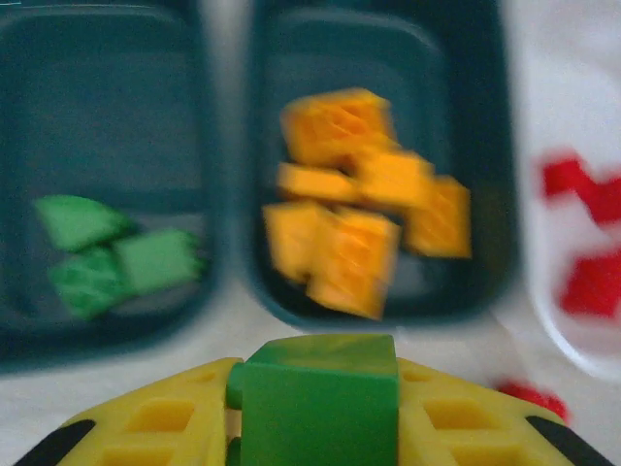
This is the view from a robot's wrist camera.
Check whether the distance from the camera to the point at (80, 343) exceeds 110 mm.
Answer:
Yes.
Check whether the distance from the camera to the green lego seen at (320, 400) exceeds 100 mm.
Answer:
No.
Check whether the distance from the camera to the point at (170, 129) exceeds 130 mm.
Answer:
Yes.
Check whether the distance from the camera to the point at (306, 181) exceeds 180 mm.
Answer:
Yes.
